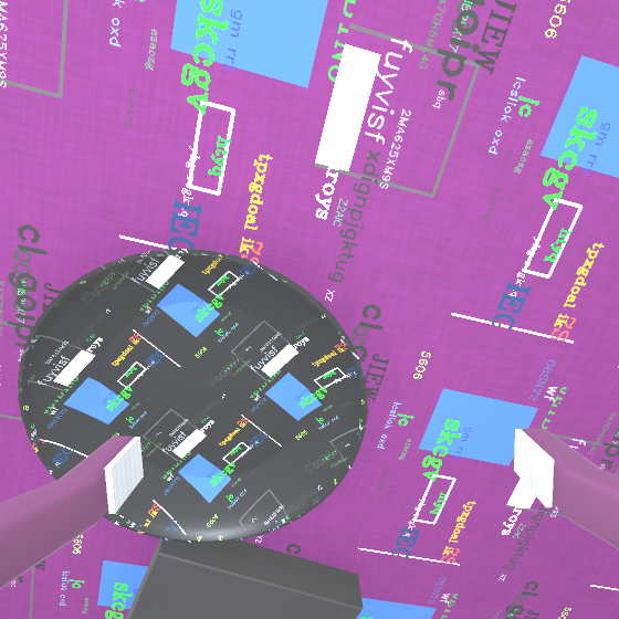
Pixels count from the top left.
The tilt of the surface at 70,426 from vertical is 63 degrees.
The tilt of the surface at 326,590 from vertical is 0 degrees.
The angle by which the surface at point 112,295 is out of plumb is 63 degrees.
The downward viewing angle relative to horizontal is 68 degrees.
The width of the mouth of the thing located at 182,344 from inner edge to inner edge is 15 cm.
